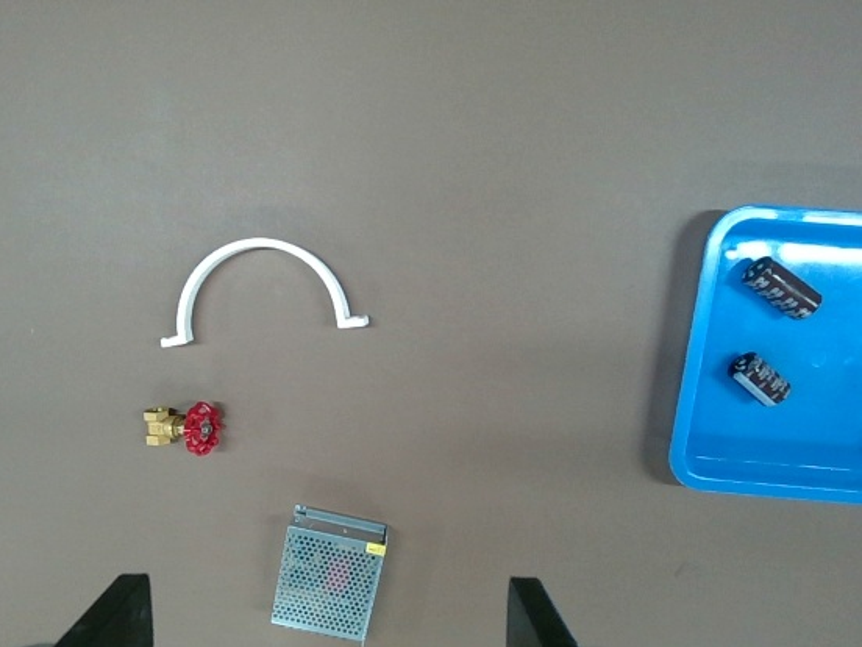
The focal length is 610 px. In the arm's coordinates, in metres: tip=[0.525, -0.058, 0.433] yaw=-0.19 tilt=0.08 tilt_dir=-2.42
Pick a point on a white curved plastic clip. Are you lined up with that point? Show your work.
White curved plastic clip: pixel (260, 243)
Going straight down, the gripper lands at: (378, 378)
Gap right in the image ≈ -0.106 m
Gap up in the image ≈ 0.131 m
Image right, in the arm's axes = (cos(yaw), sin(yaw)) = (cos(-0.19), sin(-0.19)) = (0.982, -0.189)
Image up, in the arm's axes = (-sin(yaw), cos(yaw)) = (0.189, 0.982)
Move = gap right × image right + gap up × image up = -0.106 × (0.982, -0.189) + 0.131 × (0.189, 0.982) = (-0.079, 0.149) m
Target = tip + move = (0.525, -0.058) + (-0.079, 0.149) = (0.446, 0.091) m
Distance to move = √((-0.079)² + 0.149²) = 0.169 m
Lined up (within 0.02 m)? 0.169 ≥ 0.02, so no
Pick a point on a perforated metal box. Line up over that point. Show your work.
Perforated metal box: pixel (333, 554)
Going straight down, the gripper lands at: (378, 378)
Gap right in the image ≈ -0.047 m
Gap up in the image ≈ -0.171 m
Image right, in the arm's axes = (cos(yaw), sin(yaw)) = (cos(-0.19), sin(-0.19)) = (0.982, -0.189)
Image up, in the arm's axes = (-sin(yaw), cos(yaw)) = (0.189, 0.982)
Move = gap right × image right + gap up × image up = -0.047 × (0.982, -0.189) + (-0.171) × (0.189, 0.982) = (-0.078, -0.159) m
Target = tip + move = (0.525, -0.058) + (-0.078, -0.159) = (0.447, -0.217) m
Distance to move = √((-0.078)² + (-0.159)²) = 0.177 m
Lined up already (within 0.02 m)? 0.177 ≥ 0.02, so no
